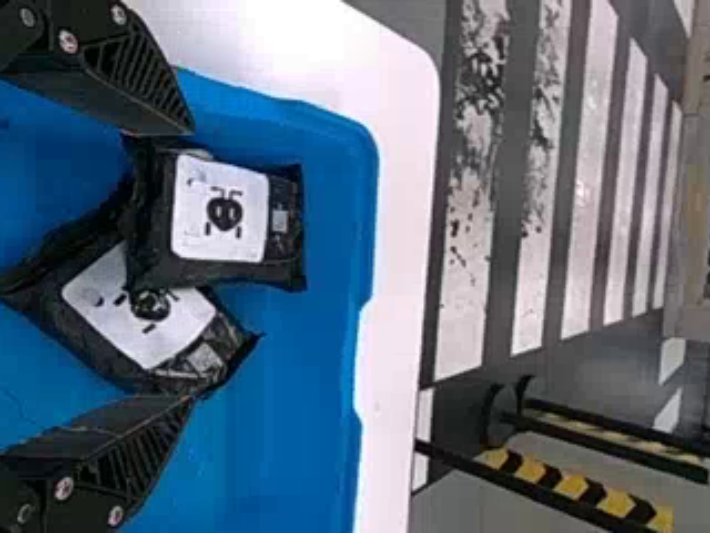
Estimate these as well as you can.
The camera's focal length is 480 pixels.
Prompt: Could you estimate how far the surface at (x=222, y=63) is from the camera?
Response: I'd say 12.6 inches.

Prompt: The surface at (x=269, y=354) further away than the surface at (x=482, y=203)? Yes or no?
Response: no

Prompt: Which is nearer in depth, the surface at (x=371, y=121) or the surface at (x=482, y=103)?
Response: Closer: the surface at (x=371, y=121)

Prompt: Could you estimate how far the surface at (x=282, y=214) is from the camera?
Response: About 12.4 inches from the camera.

